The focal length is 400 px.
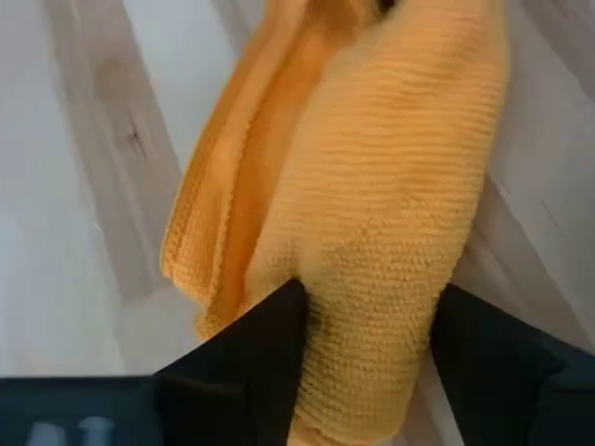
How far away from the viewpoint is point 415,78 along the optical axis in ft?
0.333

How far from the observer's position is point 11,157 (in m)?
0.162

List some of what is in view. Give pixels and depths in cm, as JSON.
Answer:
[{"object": "roll", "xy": [360, 186], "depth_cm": 10.1}]

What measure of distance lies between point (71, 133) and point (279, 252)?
0.325 ft

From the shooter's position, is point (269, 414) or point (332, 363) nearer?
point (269, 414)

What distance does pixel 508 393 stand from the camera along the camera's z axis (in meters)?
0.063

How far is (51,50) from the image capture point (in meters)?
0.165

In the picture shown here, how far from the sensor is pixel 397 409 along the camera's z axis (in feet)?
0.321

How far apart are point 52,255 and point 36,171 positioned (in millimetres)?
34

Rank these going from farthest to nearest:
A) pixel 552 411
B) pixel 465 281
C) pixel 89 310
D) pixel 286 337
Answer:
pixel 89 310 > pixel 465 281 > pixel 286 337 > pixel 552 411

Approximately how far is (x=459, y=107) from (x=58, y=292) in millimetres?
143

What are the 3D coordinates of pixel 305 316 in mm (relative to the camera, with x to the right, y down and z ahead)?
(2, 23, 99)

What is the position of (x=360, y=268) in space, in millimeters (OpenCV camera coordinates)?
(16, 11, 99)

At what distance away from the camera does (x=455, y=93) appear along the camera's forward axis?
3.97 inches

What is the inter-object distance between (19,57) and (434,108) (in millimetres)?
168

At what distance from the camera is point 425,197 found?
98 millimetres

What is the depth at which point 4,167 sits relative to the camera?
0.163m

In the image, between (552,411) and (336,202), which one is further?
(336,202)
